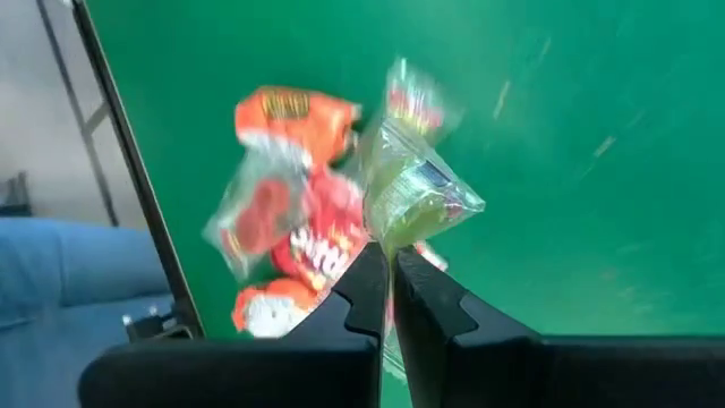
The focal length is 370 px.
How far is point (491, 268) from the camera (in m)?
0.16
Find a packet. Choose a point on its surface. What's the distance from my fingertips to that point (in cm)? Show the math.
Where the fingertips would meet: pixel (396, 265), depth ≈ 10.9 cm
Packet: pixel (298, 119), depth ≈ 18.4 cm
Forward = object depth - fingertip depth = 18.4 - 10.9 = 7.5 cm
Right of the fingertips ≈ -4.2 cm
Down from the fingertips ≈ -6.0 cm
Distance = √(forward² + right² + down²) = √(7.5² + (-4.2)² + (-6.0)²) = 10.5 cm
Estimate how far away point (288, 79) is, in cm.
20.5
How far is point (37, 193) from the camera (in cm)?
227.7
